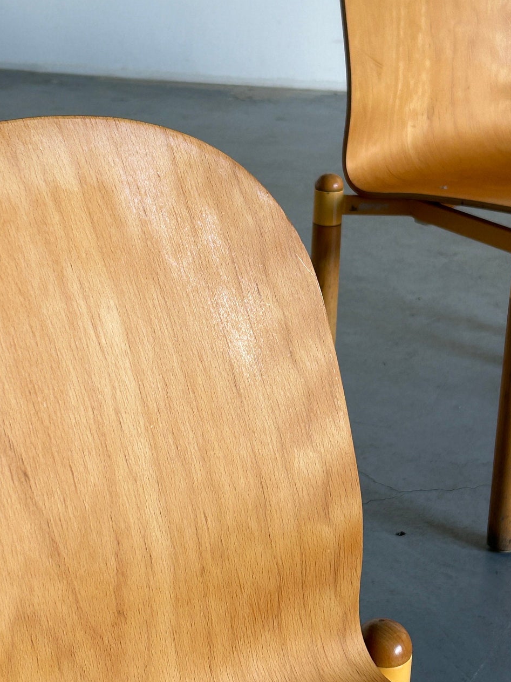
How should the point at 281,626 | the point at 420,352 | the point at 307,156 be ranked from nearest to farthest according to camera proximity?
the point at 281,626 → the point at 420,352 → the point at 307,156

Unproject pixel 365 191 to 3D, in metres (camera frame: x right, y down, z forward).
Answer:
(0.15, -0.20, 1.42)

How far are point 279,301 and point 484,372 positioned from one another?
4.61 feet

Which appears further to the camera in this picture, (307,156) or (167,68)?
(167,68)

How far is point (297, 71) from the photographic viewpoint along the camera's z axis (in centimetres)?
452

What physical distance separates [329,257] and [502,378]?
11.9 inches

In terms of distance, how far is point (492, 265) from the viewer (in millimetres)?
2483

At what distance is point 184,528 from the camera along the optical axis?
52 cm

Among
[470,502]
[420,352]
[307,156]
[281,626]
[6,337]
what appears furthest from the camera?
[307,156]

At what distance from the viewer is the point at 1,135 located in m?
0.46

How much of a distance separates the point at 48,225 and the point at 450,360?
1.54 metres

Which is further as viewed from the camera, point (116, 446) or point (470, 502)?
point (470, 502)

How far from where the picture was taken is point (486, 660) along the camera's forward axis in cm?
117

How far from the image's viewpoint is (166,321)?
0.52 m

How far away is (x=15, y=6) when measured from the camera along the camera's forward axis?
4815 mm

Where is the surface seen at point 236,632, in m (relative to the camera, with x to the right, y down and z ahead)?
(-0.01, 0.15, 0.55)

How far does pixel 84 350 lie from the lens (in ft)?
1.61

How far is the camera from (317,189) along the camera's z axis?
1.44m

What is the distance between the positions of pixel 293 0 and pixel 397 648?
13.7 ft

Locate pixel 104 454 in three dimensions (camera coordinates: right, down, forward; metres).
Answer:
(-0.07, 0.05, 0.49)

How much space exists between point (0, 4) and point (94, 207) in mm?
4727

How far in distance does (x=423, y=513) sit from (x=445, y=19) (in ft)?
2.42

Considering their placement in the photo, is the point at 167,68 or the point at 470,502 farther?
the point at 167,68
